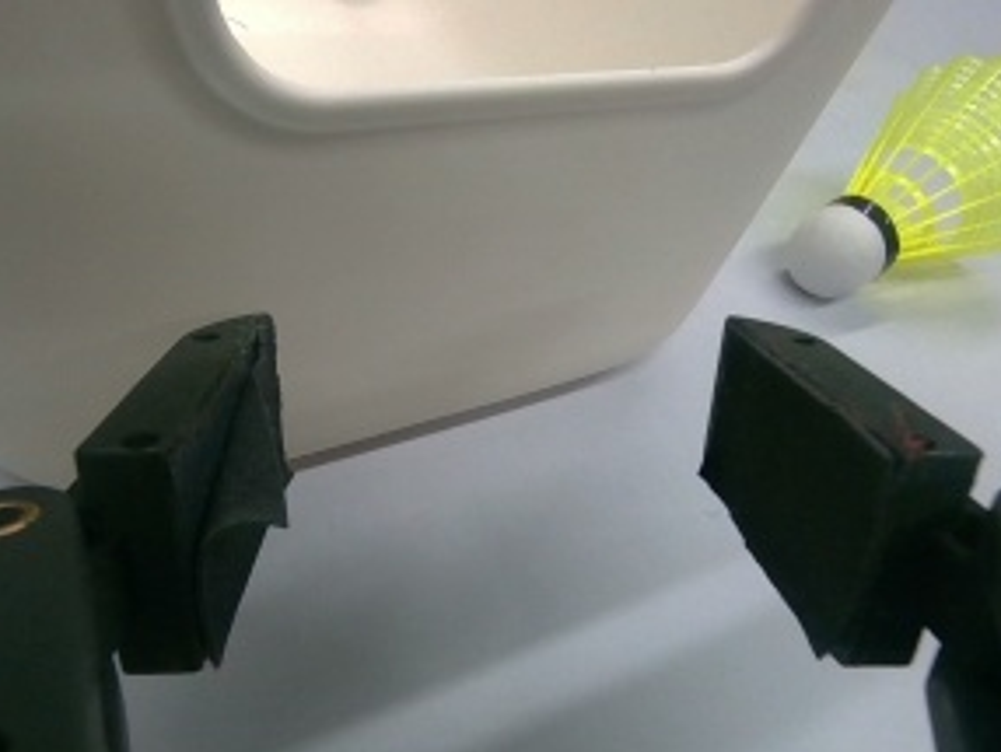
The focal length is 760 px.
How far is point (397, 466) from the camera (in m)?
0.162
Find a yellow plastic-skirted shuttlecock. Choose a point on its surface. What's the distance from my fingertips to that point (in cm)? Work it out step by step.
Where the fingertips would meet: at (492, 387), depth ~ 10.8 cm
Yellow plastic-skirted shuttlecock: at (967, 183), depth ~ 21.8 cm
Forward = object depth - fingertip depth = 21.8 - 10.8 = 11.0 cm
Right of the fingertips ~ 14.2 cm
Down from the fingertips ~ -6.4 cm
Distance = sqrt(forward**2 + right**2 + down**2) = sqrt(11.0**2 + 14.2**2 + (-6.4)**2) = 19.1 cm
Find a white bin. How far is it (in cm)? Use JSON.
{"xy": [456, 180], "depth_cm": 10.7}
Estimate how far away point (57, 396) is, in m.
0.112
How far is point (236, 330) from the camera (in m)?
0.105
